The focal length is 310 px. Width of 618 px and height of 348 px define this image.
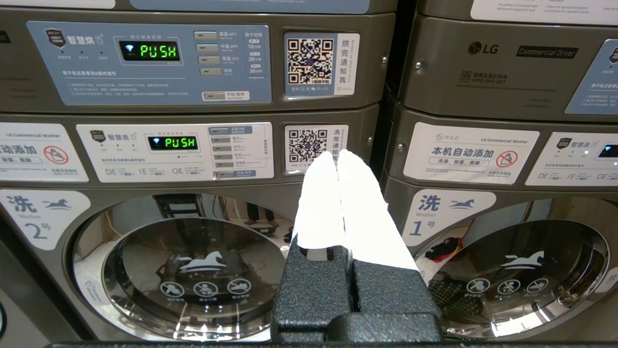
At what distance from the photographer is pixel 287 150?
1.655ft

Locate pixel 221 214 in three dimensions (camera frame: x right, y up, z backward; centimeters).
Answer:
(-16.3, -7.3, -57.9)

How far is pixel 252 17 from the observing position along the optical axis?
38.1 centimetres

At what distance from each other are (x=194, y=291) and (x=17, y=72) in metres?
0.515

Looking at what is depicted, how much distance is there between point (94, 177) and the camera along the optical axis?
1.633ft

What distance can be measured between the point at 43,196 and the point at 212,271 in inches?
13.06

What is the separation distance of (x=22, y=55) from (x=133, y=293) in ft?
1.725

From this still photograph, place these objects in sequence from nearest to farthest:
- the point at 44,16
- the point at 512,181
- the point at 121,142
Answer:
the point at 44,16 < the point at 121,142 < the point at 512,181

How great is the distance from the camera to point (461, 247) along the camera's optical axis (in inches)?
25.41

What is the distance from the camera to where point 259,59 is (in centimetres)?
41.2

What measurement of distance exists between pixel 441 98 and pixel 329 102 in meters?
0.161

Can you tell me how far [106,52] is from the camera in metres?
0.387

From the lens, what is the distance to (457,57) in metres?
0.417

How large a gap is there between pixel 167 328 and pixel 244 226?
0.353 metres

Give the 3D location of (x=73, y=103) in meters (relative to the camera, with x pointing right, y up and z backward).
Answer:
(-0.321, 0.096, -0.422)

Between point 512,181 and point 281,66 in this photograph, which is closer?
point 281,66

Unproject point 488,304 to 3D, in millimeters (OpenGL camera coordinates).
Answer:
(443, -323, -775)

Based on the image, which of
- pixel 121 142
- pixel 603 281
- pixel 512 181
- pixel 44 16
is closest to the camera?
pixel 44 16

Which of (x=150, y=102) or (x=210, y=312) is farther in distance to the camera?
(x=210, y=312)

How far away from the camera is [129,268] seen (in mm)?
655

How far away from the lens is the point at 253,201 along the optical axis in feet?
1.830

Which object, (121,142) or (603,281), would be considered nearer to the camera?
(121,142)

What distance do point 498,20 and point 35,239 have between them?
833mm
